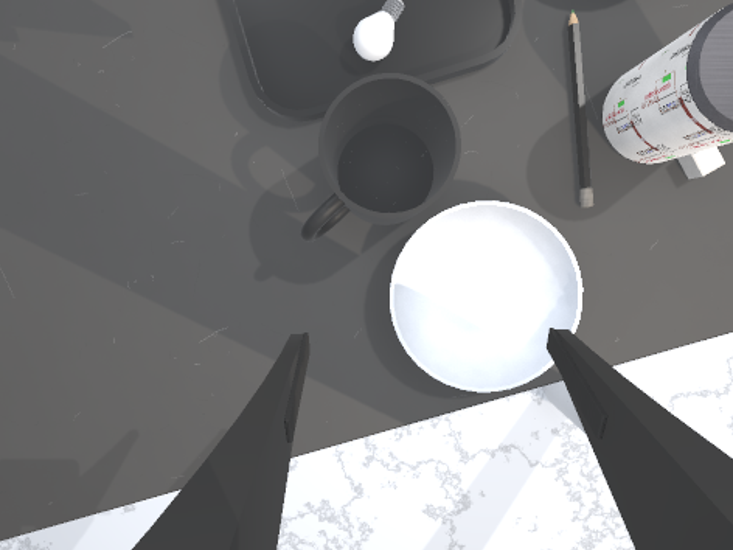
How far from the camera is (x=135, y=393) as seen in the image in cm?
39.9

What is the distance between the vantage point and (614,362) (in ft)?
1.283

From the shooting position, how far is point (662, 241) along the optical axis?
38.4cm

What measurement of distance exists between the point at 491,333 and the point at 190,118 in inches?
11.51

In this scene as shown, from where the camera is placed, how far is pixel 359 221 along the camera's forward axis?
387mm

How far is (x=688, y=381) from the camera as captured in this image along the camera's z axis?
3.656ft

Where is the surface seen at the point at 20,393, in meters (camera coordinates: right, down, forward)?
(-0.286, 0.098, 0.401)

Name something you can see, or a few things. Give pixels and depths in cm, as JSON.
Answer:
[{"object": "bulb", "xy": [378, 31], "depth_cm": 34.6}, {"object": "mug", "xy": [384, 151], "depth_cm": 37.9}, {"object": "block", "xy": [701, 162], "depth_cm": 36.1}, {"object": "pencil", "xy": [580, 112], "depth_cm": 37.0}, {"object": "bowl", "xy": [485, 295], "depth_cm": 38.5}, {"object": "can", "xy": [716, 83], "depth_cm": 26.9}]

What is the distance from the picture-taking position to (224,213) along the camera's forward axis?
388 millimetres

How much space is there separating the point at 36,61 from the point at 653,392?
1.253 metres

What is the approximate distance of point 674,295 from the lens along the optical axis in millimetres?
387

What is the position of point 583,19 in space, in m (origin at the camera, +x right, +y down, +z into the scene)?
(0.166, -0.195, 0.374)

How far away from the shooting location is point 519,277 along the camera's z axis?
38.4cm
